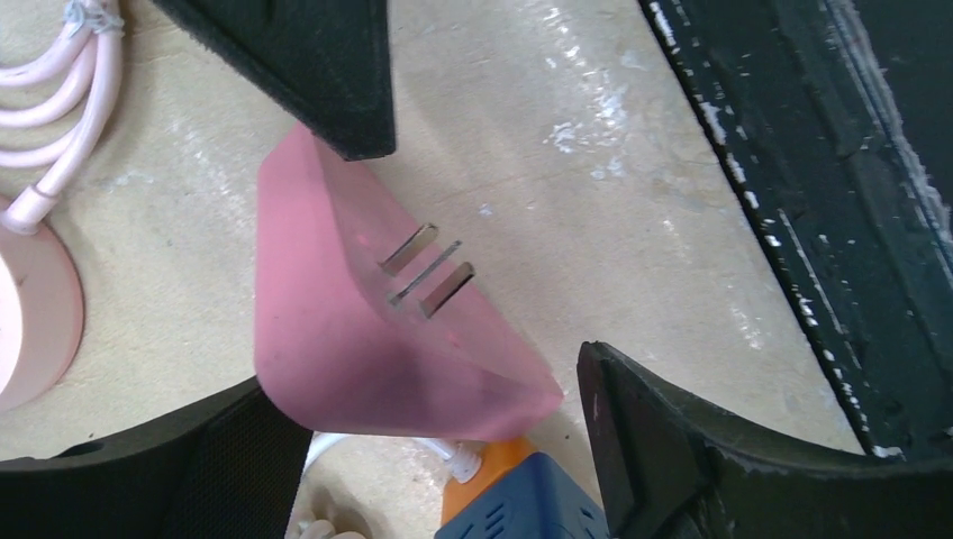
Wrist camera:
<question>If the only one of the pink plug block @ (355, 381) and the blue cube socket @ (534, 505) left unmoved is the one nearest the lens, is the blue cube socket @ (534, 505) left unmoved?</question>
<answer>no</answer>
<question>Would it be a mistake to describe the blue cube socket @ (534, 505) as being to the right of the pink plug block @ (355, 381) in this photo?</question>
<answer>no</answer>
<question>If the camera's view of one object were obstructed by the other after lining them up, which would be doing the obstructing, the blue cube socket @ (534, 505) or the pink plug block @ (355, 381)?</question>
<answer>the pink plug block</answer>
